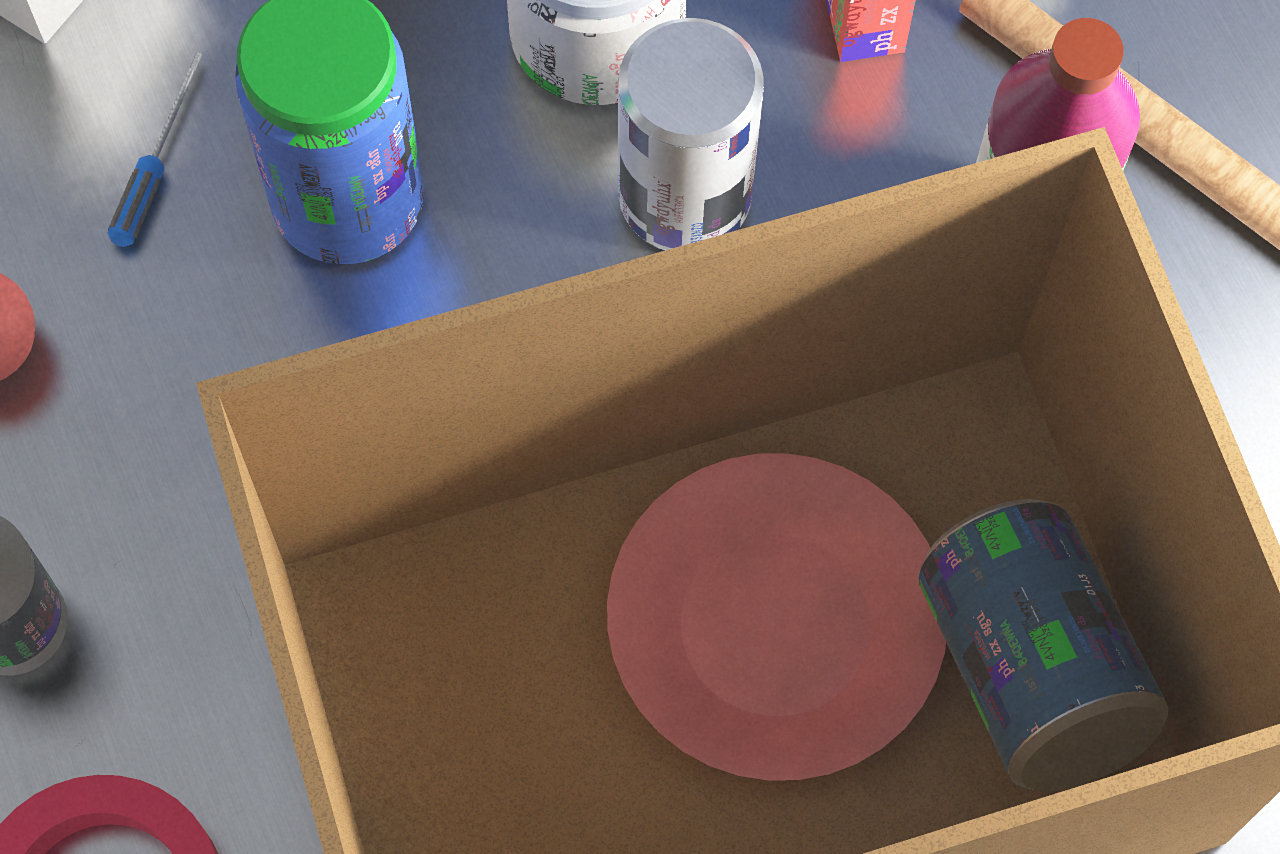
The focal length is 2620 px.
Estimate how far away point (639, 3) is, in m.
1.24
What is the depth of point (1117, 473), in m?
1.16
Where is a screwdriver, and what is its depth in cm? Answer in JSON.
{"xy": [144, 180], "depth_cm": 128.4}
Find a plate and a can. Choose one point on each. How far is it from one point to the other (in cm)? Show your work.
Plate: at (774, 617), depth ≈ 121.5 cm
Can: at (1041, 645), depth ≈ 111.1 cm
Difference in the image plane ≈ 10.8 cm
Depth difference = 121.5 − 111.1 = 10.4 cm
Distance = √(difference in the image plane² + depth difference²) = √(10.8² + 10.4²) = 15.0 cm
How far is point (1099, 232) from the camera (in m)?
1.09
